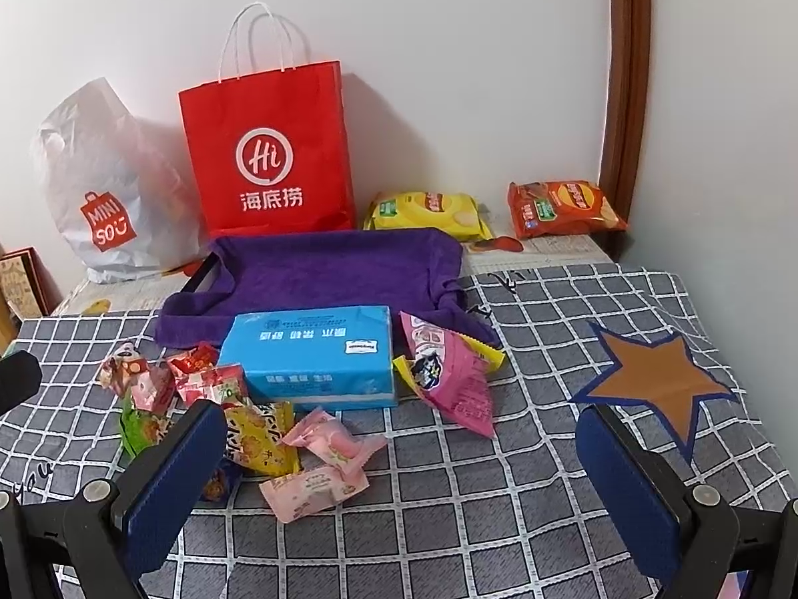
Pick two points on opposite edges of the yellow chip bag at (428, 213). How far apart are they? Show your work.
Real size ≈ 17.1 cm
Opposite edges: (372, 206), (482, 220)
Size in the image = sqrt((482 - 372)^2 + (220 - 206)^2) = 111 px
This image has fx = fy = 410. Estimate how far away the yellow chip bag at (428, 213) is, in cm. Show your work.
Depth = focal length * real size / size in the image = 410 * 17.1 / 111 = 63.2 cm
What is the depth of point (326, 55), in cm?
55.7
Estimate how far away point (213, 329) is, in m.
0.41
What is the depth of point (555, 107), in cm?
62.4
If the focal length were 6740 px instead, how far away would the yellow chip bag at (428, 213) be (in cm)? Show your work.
Depth = focal length * real size / size in the image = 6740 * 17.1 / 111 = 1038.3 cm
